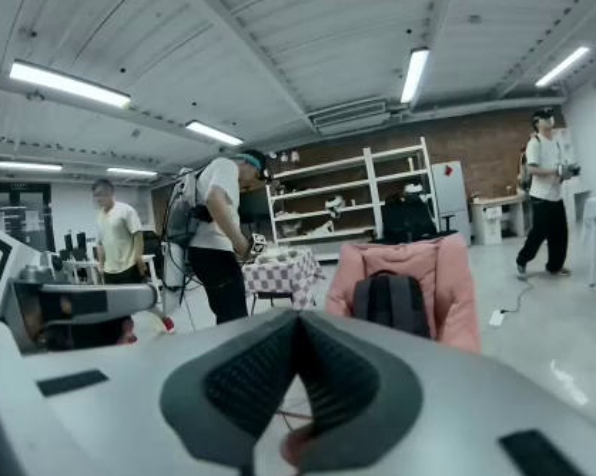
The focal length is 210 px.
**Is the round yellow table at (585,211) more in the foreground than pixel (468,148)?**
I can't tell, because I don't see any round yellow table.

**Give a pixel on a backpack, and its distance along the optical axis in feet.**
(391,301), 2.5 feet

